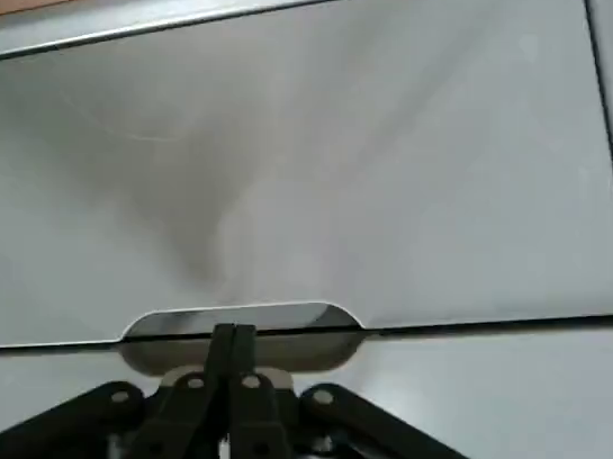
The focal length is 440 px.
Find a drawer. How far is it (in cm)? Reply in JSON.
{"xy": [386, 156], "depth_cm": 18.4}
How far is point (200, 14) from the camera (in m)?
0.204
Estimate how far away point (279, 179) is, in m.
0.192
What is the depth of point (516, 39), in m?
0.178
